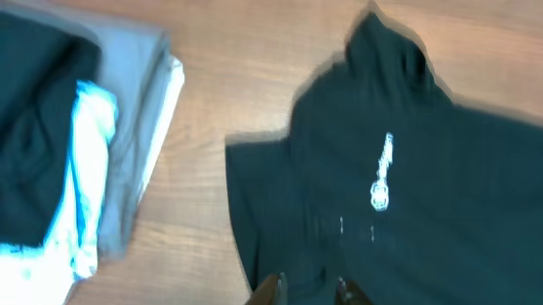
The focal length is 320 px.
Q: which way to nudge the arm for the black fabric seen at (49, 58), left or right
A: left
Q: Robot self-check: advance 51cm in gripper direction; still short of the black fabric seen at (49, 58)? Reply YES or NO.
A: NO
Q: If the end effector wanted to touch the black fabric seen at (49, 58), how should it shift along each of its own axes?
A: 21.9cm left; 4.5cm up; 20.5cm forward
